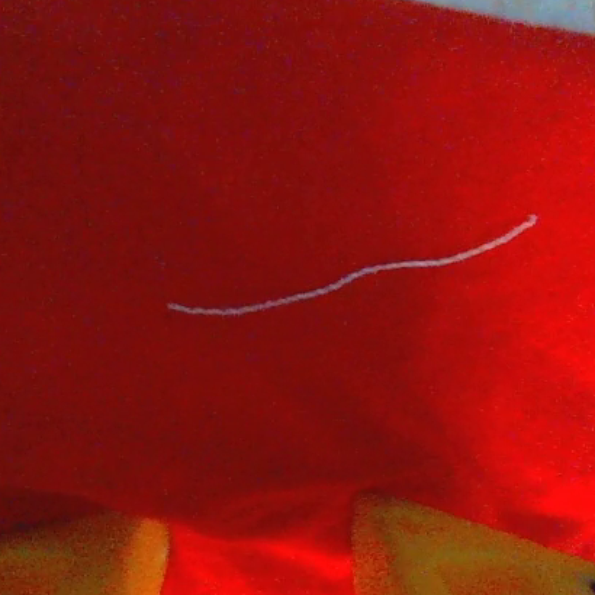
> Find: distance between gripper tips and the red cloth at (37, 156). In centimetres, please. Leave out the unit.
6.5
